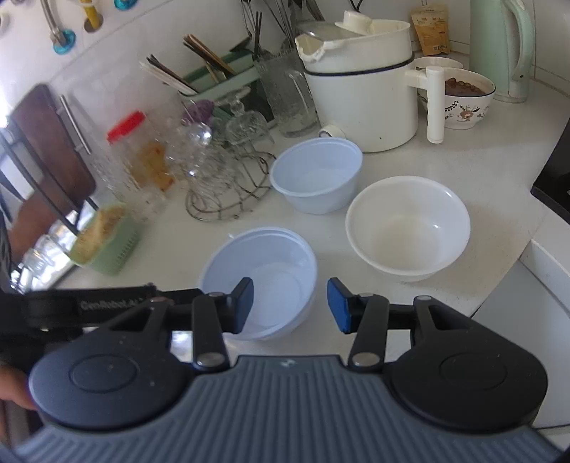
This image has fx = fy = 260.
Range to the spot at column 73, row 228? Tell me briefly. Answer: Looks like 37.9 cm.
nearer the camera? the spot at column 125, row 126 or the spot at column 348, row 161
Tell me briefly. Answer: The spot at column 348, row 161 is closest.
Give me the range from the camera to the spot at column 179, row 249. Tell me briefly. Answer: I'd say 35.7 cm.
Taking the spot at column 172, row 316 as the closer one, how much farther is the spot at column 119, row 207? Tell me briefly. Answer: 27.2 cm.
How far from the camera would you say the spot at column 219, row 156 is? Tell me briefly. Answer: Maybe 30.9 cm.
